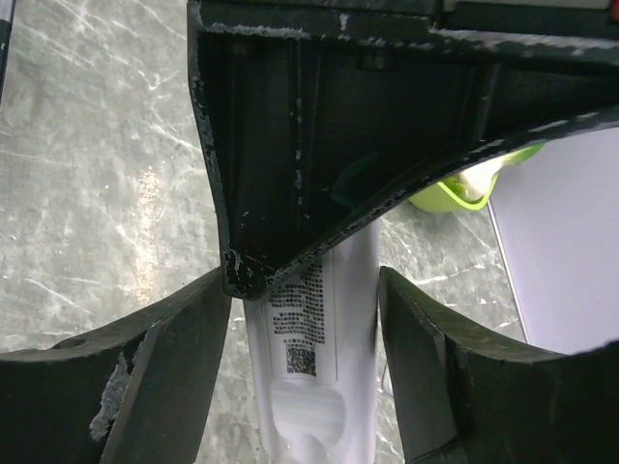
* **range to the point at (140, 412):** 7.7 cm
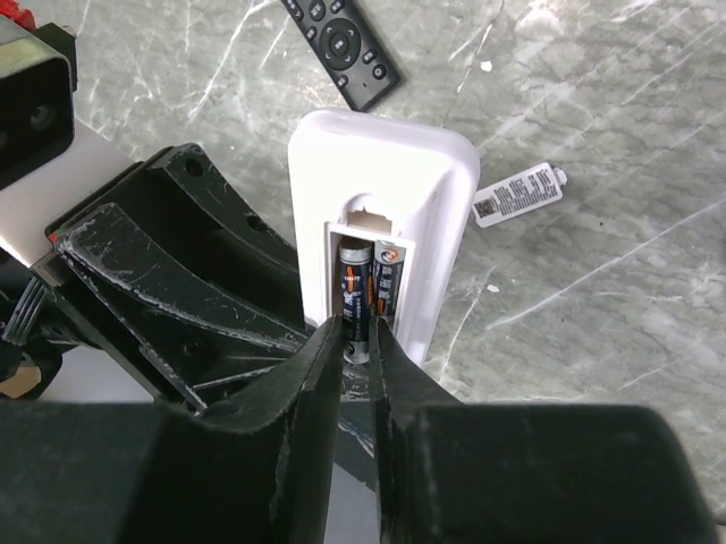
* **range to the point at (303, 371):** 9.5 cm
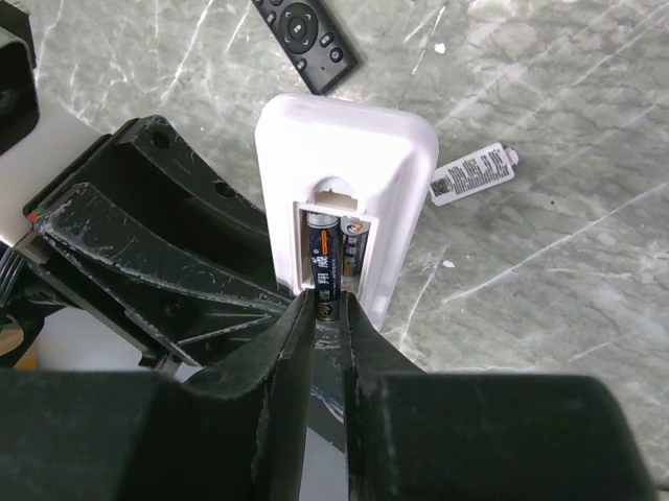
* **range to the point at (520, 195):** 25.7 cm
